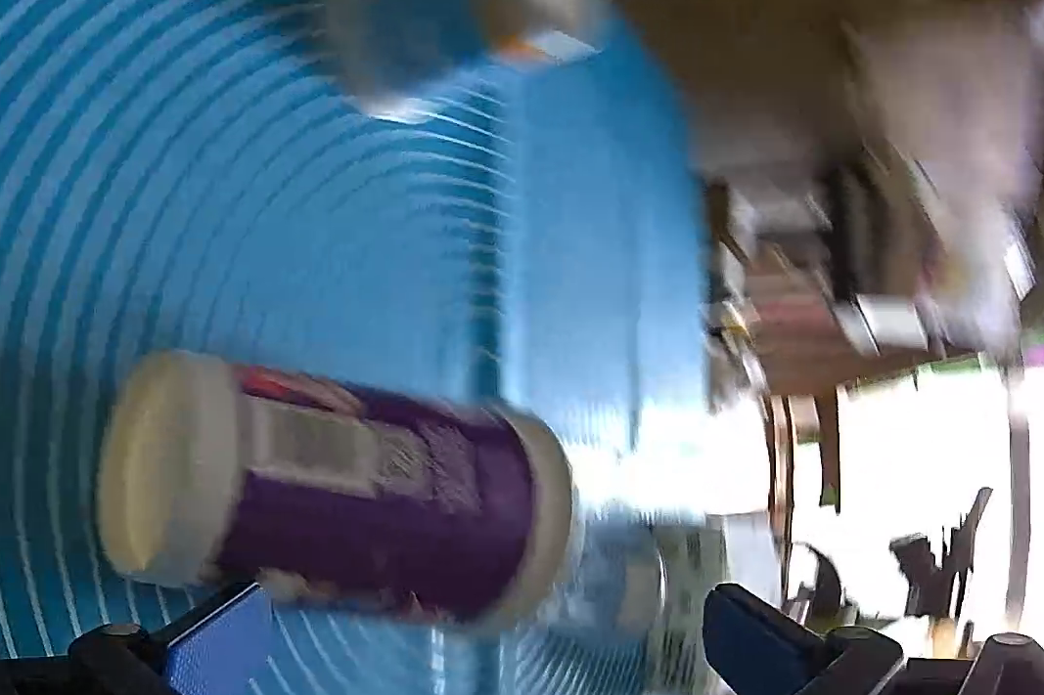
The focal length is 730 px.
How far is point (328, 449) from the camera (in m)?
0.158
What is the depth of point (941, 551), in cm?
123.9
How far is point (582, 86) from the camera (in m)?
0.403
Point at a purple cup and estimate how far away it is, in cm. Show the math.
Position in the image: (343, 491)
Opposite edges: (323, 605), (354, 385)
Span in pixels = sqrt((354 - 323)**2 + (605 - 385)**2) = 222 px
Physical span ~ 5.3 cm
Depth = focal length * physical span / span in pixels = 730 * 5.3 / 222 = 17.4 cm
